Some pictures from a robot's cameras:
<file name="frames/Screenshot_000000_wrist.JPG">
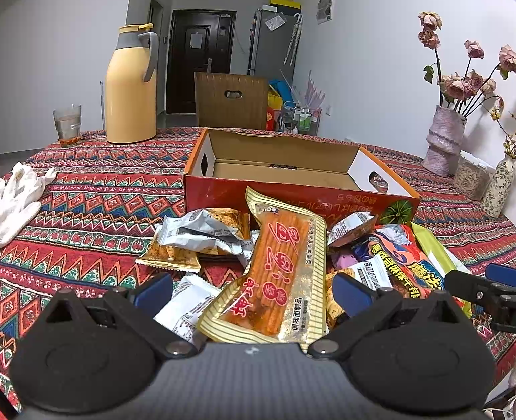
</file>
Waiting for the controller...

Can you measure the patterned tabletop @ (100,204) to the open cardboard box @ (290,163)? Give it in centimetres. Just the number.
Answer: 36.6
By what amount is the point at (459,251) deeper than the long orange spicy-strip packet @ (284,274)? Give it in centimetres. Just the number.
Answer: 12.4
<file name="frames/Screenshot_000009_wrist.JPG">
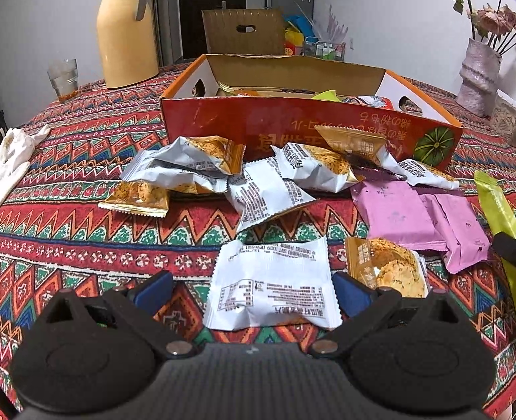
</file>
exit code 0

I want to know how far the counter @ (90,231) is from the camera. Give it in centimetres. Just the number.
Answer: 17.7
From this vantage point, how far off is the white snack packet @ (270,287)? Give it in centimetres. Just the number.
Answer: 13.2
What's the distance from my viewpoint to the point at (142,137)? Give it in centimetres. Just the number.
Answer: 28.8
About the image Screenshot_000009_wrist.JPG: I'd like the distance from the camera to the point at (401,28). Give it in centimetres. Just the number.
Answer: 91.8
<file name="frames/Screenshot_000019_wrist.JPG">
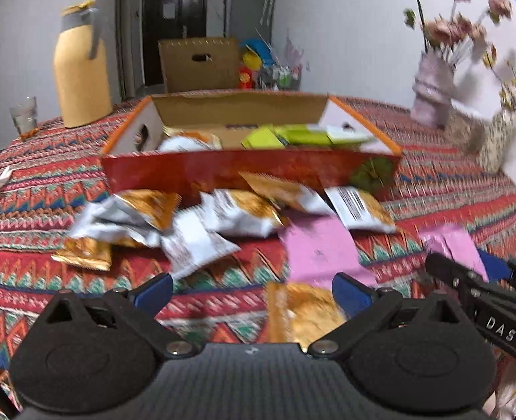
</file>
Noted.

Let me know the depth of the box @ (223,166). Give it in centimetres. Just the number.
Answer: 22.6
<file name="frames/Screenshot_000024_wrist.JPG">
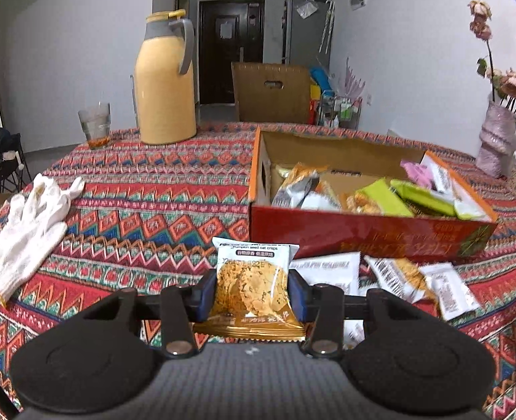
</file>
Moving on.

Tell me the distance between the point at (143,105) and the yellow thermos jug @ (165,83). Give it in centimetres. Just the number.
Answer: 7.4
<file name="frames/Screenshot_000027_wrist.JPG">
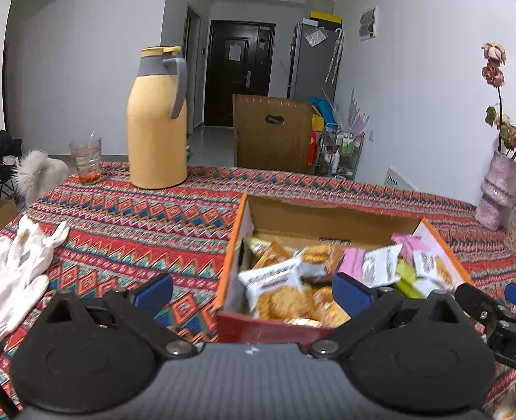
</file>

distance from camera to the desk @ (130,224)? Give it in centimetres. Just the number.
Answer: 39.6
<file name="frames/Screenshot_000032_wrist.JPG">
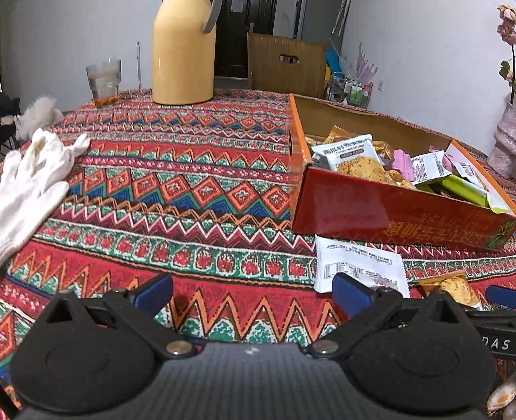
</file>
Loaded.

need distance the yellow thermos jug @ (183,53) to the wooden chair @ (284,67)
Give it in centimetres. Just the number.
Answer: 73.8
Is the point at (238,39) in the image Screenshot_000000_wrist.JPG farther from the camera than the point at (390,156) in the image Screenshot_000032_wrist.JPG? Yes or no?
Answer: yes
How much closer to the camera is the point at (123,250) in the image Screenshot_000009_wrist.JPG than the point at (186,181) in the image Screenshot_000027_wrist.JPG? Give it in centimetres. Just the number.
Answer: 40.4
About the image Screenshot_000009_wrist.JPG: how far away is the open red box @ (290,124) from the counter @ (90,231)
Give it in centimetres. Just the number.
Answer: 19.9
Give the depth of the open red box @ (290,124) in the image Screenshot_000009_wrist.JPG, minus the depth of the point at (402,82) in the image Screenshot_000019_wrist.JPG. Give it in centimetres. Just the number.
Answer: -64.9
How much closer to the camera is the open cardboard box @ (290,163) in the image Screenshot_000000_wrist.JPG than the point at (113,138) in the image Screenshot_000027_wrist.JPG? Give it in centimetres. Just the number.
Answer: 199.4
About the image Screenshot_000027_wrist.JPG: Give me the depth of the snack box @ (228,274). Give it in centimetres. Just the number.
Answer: 23.5
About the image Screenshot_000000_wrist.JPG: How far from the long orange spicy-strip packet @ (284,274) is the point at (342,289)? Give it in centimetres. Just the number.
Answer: 8.2
